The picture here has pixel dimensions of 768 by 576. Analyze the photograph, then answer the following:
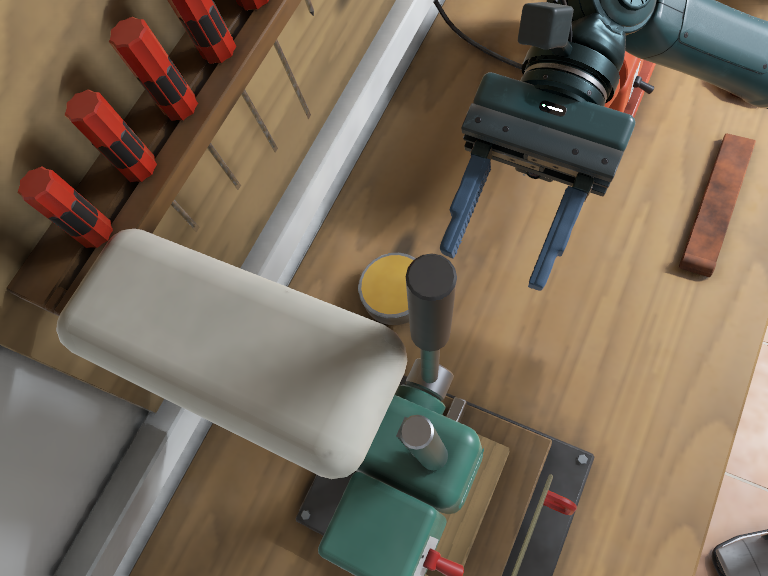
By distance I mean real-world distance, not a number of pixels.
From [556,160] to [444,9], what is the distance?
30.86 inches

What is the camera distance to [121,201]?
53.5 cm

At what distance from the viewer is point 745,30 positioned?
50.8 cm

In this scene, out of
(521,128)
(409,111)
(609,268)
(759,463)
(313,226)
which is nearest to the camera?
(521,128)

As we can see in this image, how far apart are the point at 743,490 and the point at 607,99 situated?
1.365 m

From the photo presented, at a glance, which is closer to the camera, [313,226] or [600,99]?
[600,99]

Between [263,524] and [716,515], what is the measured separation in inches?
45.66

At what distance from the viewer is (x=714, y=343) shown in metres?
0.811

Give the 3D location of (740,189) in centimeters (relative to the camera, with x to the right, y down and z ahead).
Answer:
(49.0, -13.5, 88.6)

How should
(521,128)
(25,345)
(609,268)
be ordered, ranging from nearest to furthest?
(521,128)
(25,345)
(609,268)

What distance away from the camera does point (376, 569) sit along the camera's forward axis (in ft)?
1.491

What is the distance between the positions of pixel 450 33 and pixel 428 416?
80.2 cm

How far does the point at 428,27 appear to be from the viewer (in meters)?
1.117

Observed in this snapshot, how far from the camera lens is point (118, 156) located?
49.6cm

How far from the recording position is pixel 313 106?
0.838m

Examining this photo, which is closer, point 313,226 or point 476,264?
point 476,264

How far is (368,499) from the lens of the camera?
0.475 m

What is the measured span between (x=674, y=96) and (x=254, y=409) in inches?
33.54

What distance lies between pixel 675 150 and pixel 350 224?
48.4cm

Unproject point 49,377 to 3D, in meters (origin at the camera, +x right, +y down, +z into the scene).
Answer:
(-0.313, 0.084, 0.605)

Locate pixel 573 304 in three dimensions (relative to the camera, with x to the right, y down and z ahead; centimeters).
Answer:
(25.4, 2.2, 86.5)

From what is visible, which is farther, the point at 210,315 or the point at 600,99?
the point at 600,99

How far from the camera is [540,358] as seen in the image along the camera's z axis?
844 mm
